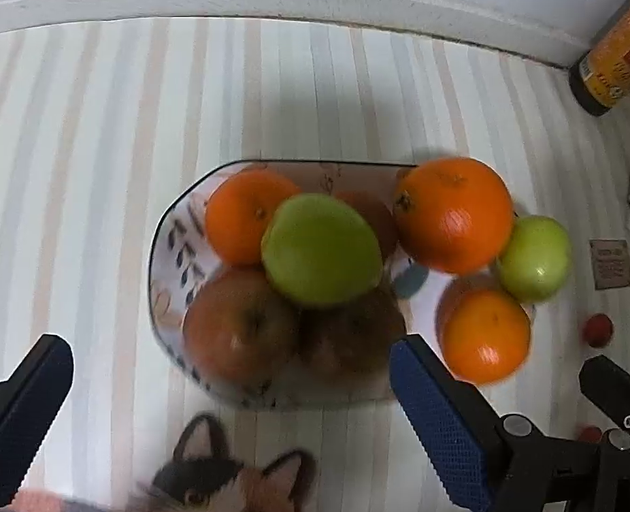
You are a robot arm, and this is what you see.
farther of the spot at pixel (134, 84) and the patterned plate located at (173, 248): the spot at pixel (134, 84)
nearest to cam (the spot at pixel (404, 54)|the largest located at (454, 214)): the largest located at (454, 214)
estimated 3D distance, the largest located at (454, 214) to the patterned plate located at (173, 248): 172 millimetres
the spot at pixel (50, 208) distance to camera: 257 millimetres
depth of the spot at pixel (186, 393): 253 millimetres
